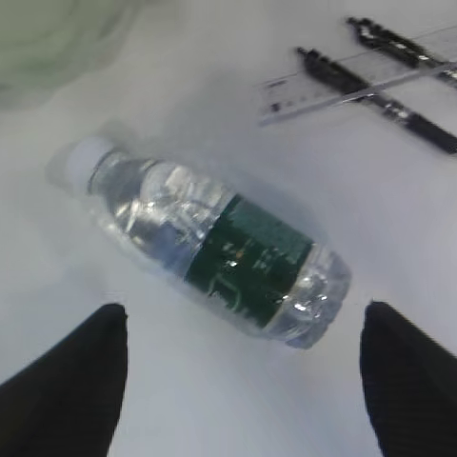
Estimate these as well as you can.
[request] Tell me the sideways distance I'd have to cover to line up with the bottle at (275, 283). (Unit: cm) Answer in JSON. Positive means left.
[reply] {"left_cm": -1.8}
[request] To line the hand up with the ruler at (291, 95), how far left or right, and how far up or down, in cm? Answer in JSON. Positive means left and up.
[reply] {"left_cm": -3.4, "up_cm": 3.2}
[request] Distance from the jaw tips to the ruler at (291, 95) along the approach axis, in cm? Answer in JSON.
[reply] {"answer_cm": 22.8}
